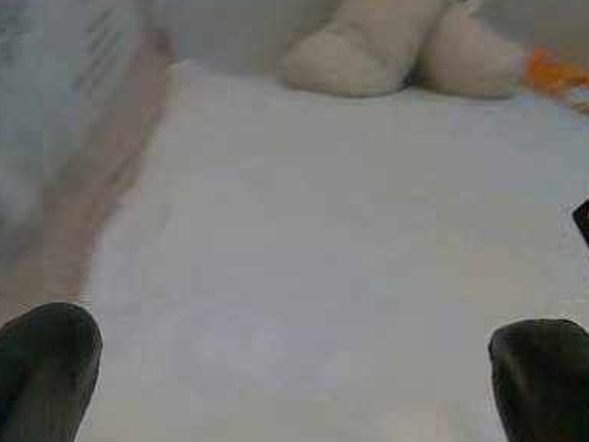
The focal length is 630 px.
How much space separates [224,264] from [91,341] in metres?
0.475

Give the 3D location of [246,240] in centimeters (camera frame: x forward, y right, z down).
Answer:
(62.6, -4.9, 2.0)

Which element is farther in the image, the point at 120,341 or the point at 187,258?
the point at 187,258

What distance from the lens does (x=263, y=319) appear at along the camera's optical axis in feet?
1.618

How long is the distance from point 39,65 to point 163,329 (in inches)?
9.84

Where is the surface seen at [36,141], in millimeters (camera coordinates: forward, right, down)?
(504, -213, -65)

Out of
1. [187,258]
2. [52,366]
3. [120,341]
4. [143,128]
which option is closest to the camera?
[52,366]

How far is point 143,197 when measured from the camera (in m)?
0.699

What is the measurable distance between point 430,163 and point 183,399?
0.600m

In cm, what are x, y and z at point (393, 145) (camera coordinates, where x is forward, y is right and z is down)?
(95.0, 14.4, -11.0)

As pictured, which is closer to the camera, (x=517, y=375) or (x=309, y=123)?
(x=517, y=375)

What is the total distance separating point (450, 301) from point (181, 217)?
287 mm

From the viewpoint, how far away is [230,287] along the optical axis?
535 mm

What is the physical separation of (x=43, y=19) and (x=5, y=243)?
0.779ft

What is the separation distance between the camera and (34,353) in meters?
0.076

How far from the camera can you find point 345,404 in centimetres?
40.8

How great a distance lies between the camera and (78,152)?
64.2 cm

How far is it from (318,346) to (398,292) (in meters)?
0.121

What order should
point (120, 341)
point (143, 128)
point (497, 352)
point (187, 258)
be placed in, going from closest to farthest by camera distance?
point (497, 352) → point (120, 341) → point (187, 258) → point (143, 128)

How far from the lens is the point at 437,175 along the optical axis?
86.2 cm

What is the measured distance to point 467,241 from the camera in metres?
0.674

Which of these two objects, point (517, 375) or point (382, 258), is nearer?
point (517, 375)

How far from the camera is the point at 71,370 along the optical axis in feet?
0.288
